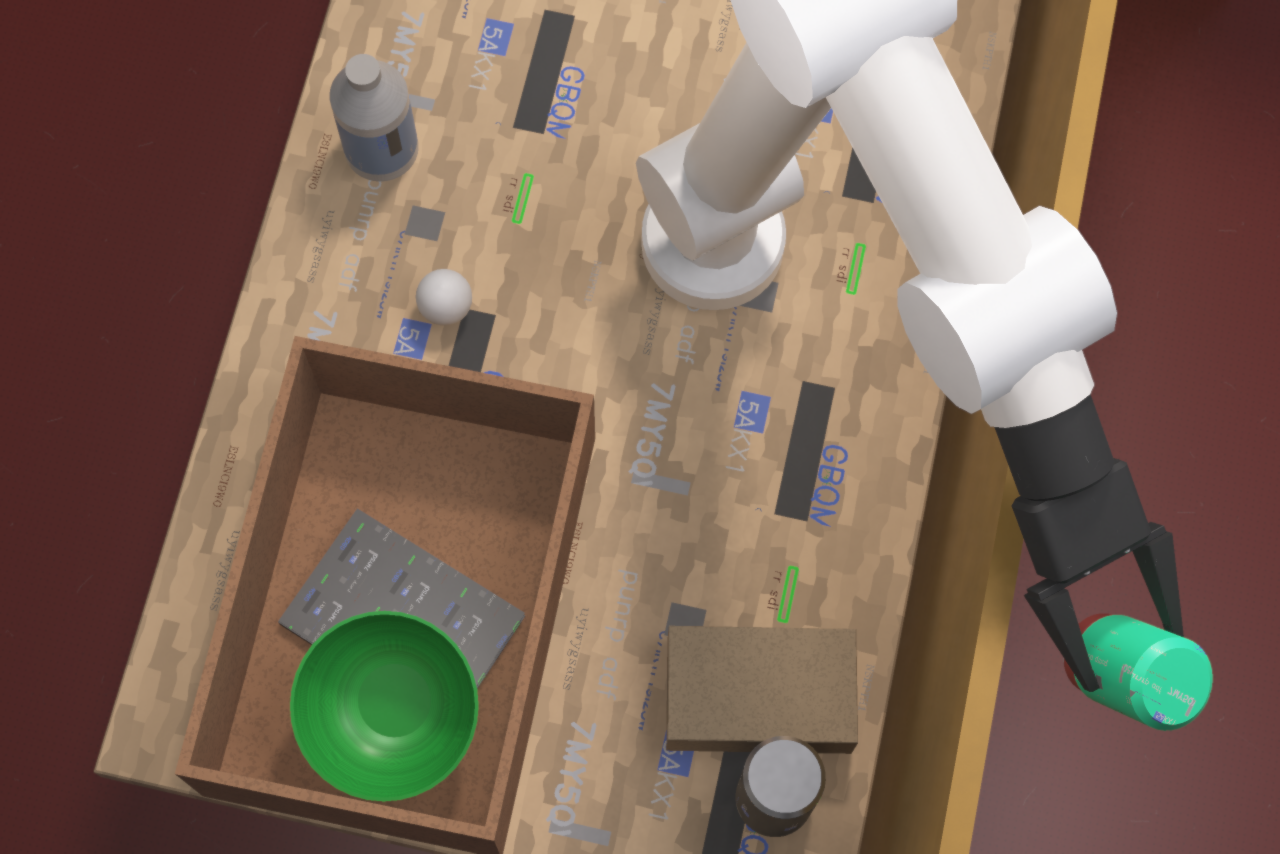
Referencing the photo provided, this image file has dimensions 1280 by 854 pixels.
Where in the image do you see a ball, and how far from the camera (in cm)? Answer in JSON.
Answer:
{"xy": [444, 297], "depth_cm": 188.5}

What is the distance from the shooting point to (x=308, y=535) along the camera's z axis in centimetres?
186.2

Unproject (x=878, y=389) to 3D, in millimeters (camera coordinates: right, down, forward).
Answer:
(216, -34, 1914)

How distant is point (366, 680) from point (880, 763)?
54.6cm

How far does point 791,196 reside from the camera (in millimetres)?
1806

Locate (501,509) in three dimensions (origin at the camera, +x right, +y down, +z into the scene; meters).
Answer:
(-0.123, 0.073, 1.872)

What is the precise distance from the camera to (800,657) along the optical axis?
5.839 feet

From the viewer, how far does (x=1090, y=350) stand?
2.606 m

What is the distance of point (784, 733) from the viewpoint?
1759 millimetres

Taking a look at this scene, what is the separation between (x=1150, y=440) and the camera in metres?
2.570

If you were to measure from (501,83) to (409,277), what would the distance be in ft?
0.704

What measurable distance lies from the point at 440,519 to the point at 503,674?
151mm

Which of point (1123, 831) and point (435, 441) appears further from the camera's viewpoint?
point (1123, 831)

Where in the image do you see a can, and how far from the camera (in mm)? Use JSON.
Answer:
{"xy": [780, 786], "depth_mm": 1679}

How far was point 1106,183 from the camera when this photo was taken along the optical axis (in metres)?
2.677

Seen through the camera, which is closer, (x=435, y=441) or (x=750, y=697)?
(x=750, y=697)

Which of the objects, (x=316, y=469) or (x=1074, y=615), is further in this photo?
(x=316, y=469)

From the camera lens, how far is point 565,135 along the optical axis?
1990 millimetres

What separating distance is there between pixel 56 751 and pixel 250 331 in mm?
759
